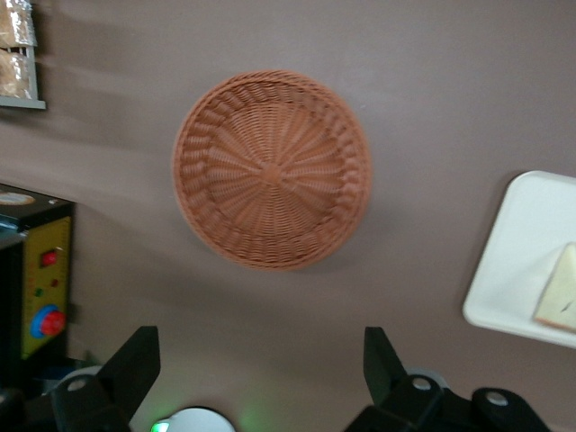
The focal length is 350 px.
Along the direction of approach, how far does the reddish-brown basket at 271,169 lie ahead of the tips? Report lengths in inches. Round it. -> About 16 in
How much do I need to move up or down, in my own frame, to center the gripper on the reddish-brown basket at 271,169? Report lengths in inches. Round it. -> Up 3 in
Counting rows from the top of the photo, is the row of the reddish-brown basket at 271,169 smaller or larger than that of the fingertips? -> Smaller
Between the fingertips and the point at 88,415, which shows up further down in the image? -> The point at 88,415
